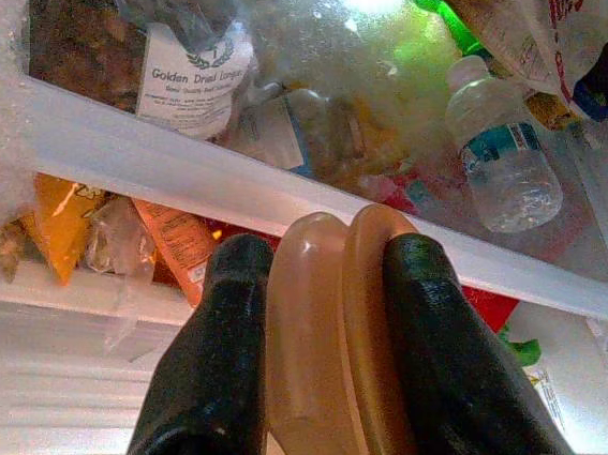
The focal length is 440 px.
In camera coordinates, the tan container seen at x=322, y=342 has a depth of 7.4cm.
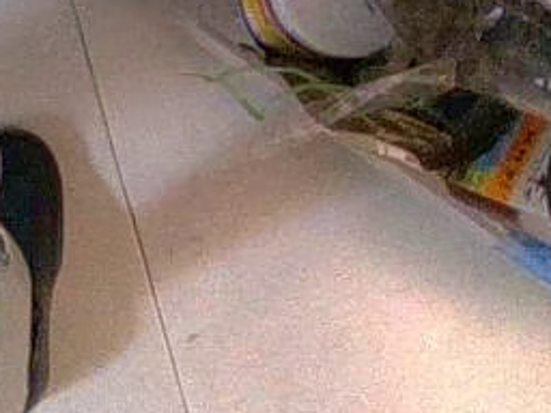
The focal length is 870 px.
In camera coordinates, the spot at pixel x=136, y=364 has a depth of 62.4cm.
